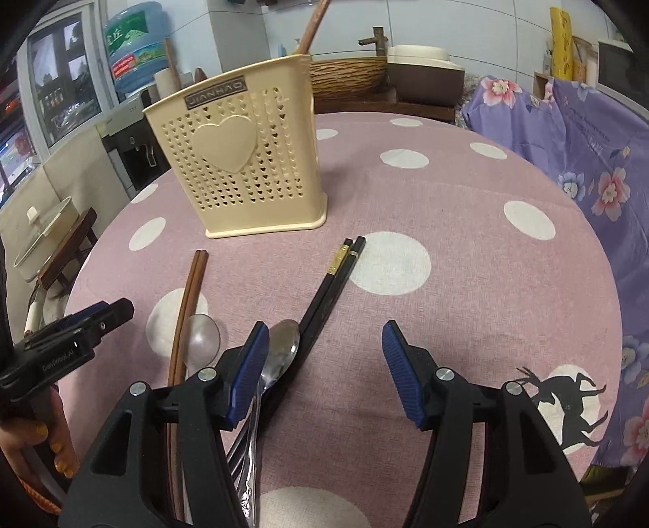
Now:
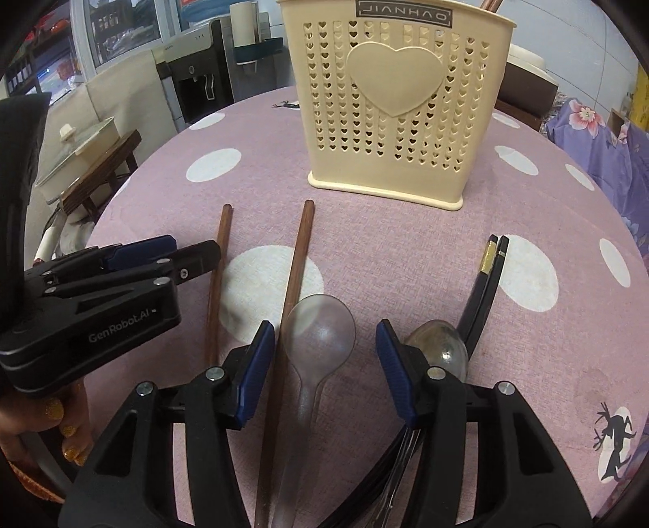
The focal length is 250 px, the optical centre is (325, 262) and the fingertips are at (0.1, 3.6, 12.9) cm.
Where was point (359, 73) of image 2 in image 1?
[203, 150]
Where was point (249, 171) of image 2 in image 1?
[169, 235]
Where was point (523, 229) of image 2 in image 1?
[390, 223]
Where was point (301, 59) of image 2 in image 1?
[168, 150]
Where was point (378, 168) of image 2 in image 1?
[246, 213]
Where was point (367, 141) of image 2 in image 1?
[229, 196]
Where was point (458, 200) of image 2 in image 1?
[319, 218]
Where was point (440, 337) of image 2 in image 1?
[291, 334]
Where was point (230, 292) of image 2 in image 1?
[155, 326]
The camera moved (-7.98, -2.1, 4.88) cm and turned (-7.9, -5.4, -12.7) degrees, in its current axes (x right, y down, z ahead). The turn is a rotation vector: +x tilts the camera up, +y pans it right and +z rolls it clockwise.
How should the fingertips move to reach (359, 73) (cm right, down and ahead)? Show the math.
Same point in image 1: (203, 150)
Lens distortion: too large to triangulate
Depth by eye ≈ 11.7 cm
Right of the camera ≈ 2.1 cm
Down from the camera ≈ -11.3 cm
From the fingertips = (right, down, depth) - fingertips = (2.1, -11.3, 11.7) - (0.1, 3.6, 12.9) = (2.0, -14.9, -1.2) cm
Is that point where the fingertips would close? no
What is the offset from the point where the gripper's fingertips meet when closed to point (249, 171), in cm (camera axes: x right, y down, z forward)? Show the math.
Same point in image 1: (169, 235)
Lens distortion: too large to triangulate
Depth by eye ≈ 23.0 cm
Right of the camera ≈ -7.6 cm
Down from the camera ≈ -9.0 cm
From the fingertips = (right, down, depth) - fingertips = (-7.6, -9.0, 23.0) - (0.1, 3.6, 12.9) = (-7.7, -12.6, 10.1) cm
Is that point where the fingertips would close? no
